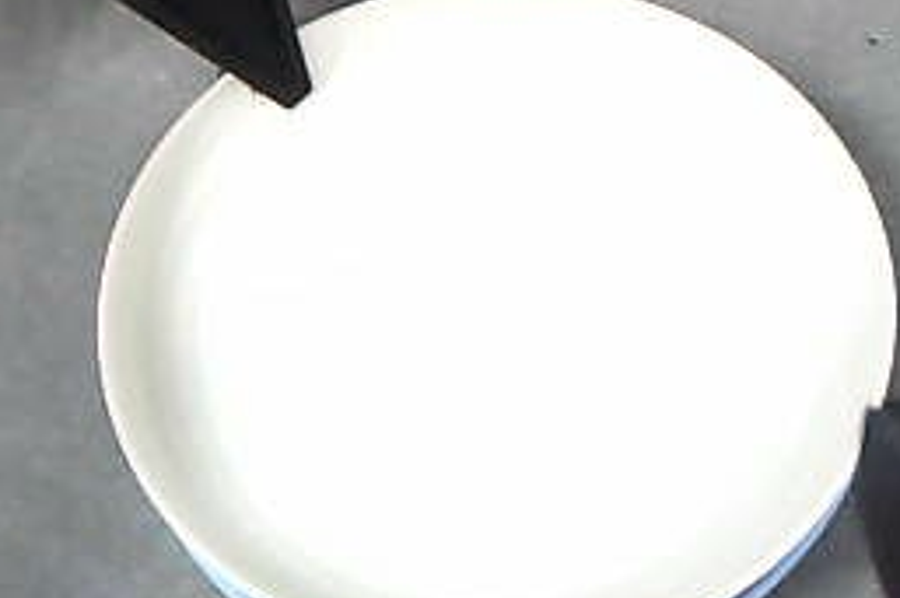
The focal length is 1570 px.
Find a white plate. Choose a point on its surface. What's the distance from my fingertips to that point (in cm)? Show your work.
Where the fingertips would meet: pixel (289, 454), depth ≈ 12.3 cm
White plate: pixel (502, 340), depth ≈ 42.6 cm
Ahead = object depth - fingertip depth = 42.6 - 12.3 = 30.3 cm
Right of the fingertips ≈ 6.0 cm
Down from the fingertips ≈ 4.2 cm
Straight-line distance = sqrt(ahead^2 + right^2 + down^2) = sqrt(30.3^2 + 6.0^2 + 4.2^2) = 31.2 cm
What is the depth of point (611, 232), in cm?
43.6
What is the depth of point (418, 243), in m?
0.45
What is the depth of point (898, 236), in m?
0.43
